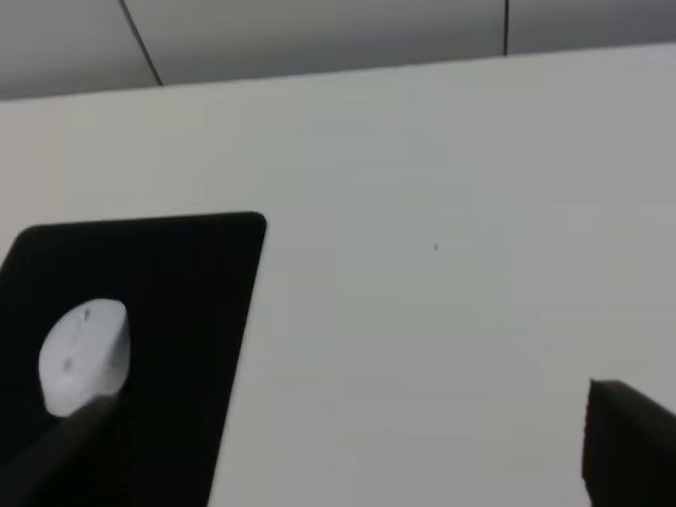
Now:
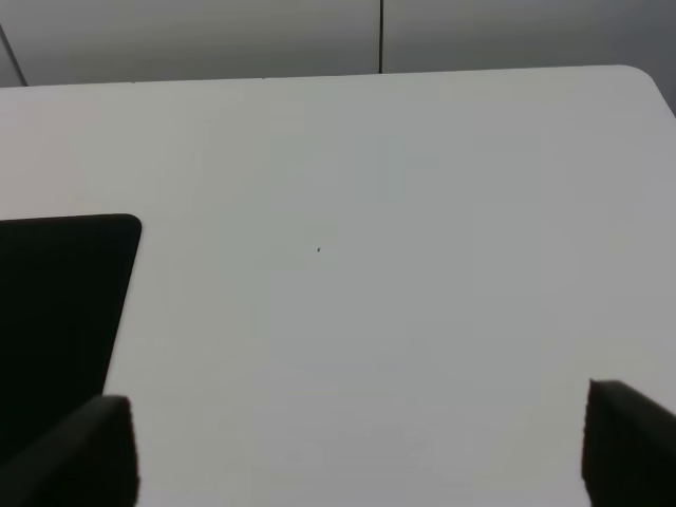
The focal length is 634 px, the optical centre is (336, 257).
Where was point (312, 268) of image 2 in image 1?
[428, 270]
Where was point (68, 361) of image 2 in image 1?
[202, 355]
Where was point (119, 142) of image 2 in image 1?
[246, 139]
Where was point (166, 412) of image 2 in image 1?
[288, 409]
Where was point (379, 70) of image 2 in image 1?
[504, 49]
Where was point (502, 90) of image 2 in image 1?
[640, 72]
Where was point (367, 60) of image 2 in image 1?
[490, 40]
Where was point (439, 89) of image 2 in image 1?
[569, 72]
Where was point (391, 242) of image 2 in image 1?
[511, 244]
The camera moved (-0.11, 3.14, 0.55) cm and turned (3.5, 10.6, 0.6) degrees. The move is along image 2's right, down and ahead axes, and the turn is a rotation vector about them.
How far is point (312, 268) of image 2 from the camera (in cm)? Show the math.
In image 1: (428, 270)
Lens distortion: small
With the camera's turn undone = (428, 270) rotated by (-3.5, -10.6, -0.6) degrees = (310, 308)
Shift in y = 308 - 268 = 40 px
Pixels from centre = 308 - 257 = 51 px
Depth = (focal length * move down - pixels from centre * move ahead) / shift = (634 * 3.14 - 51 * 0.55) / 40 = (1990.76 - 28.05) / 40 = 1962.71 / 40 = 49.1 cm
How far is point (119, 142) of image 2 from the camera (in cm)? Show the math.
In image 1: (246, 139)
Lens distortion: small
With the camera's turn undone = (246, 139) rotated by (-3.5, -10.6, -0.6) degrees = (122, 176)
Shift in y = 176 - 142 = 34 px
Pixels from centre = 176 - 257 = -81 px
Depth = (focal length * move down - pixels from centre * move ahead) / shift = (634 * 3.14 - (-81) * 0.55) / 34 = (1990.76 - (-44.55)) / 34 = 2035.31 / 34 = 59.9 cm
